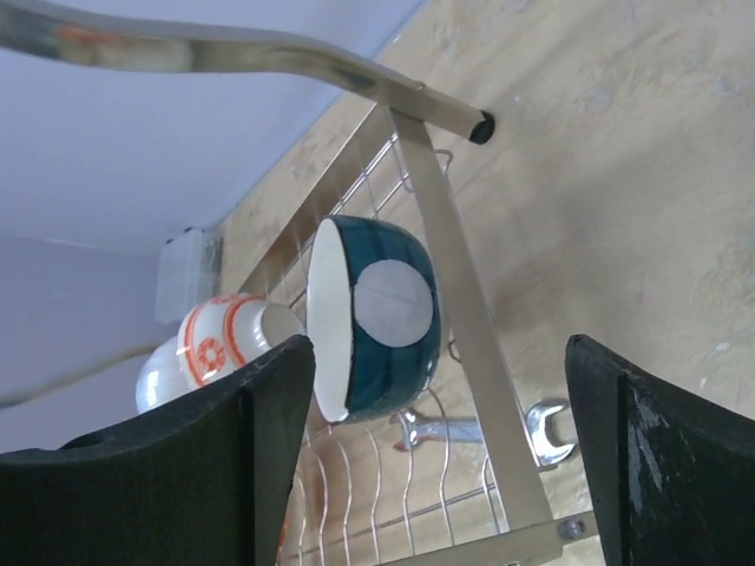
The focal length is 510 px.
sideways offset of the metal wrench near 422,427 from fingertips (inches)	left 0.6
gripper advance to level with the bowl near 374,318 (inches)	2.1
the metal wrench near 422,427 depth value (inches)	15.2
the bowl near 374,318 left or right of hand	left
